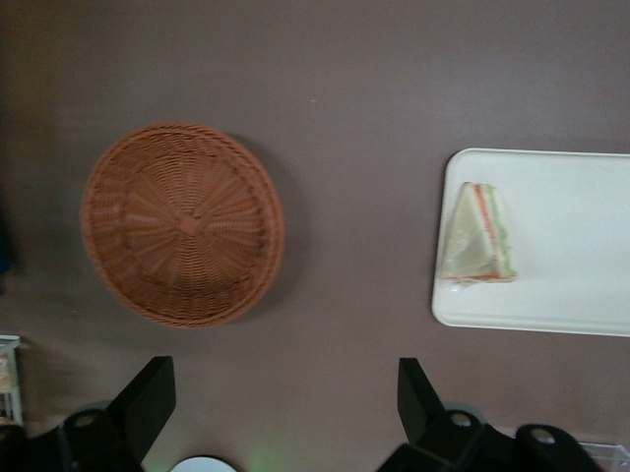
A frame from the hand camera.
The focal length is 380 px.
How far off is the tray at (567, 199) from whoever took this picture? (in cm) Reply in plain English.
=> Seen from the camera, the tray at (567, 199) lies at a depth of 53.8 centimetres.
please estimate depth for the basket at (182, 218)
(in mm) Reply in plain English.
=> The distance between the lens and the basket at (182, 218) is 569 millimetres.
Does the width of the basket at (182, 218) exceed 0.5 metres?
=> no
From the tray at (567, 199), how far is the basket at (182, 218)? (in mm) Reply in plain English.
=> The distance from the tray at (567, 199) to the basket at (182, 218) is 558 millimetres.
